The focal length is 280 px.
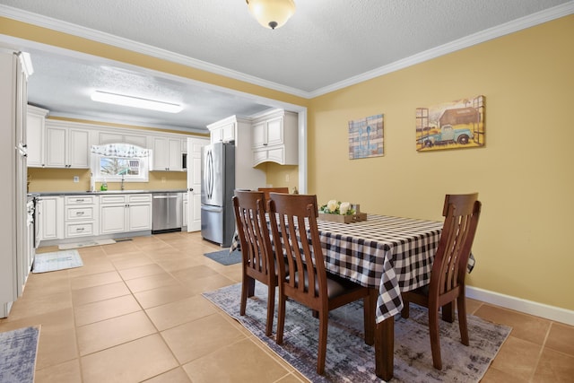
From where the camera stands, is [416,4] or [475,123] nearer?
[416,4]

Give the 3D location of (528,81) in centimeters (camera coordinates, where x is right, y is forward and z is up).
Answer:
(202, 237, 92)

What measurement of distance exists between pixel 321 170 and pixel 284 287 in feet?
8.50

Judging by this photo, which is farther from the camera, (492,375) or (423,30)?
(423,30)

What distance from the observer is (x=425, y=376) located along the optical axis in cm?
156

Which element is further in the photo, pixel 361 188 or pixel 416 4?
pixel 361 188

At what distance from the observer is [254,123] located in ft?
16.4

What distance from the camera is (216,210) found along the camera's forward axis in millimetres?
4836

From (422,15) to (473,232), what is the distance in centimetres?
181

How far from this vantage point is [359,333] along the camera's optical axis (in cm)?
203

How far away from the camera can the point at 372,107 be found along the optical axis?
3502mm

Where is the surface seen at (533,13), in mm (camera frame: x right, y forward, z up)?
(1991, 2299, 1444)

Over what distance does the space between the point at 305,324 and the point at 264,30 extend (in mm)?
2517

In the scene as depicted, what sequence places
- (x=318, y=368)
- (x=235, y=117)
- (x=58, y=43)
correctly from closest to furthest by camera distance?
1. (x=318, y=368)
2. (x=58, y=43)
3. (x=235, y=117)

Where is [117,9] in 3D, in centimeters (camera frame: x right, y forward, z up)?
(-135, 226, 145)

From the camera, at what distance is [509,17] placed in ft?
7.76

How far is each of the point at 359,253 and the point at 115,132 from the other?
5951mm

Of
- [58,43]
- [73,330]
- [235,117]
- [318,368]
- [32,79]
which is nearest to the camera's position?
[318,368]

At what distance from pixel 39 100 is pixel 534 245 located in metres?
6.66

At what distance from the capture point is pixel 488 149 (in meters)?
2.58

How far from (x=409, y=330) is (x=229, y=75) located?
3.23 meters

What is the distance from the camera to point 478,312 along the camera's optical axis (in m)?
2.41

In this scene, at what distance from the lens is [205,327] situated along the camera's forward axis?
2109 mm
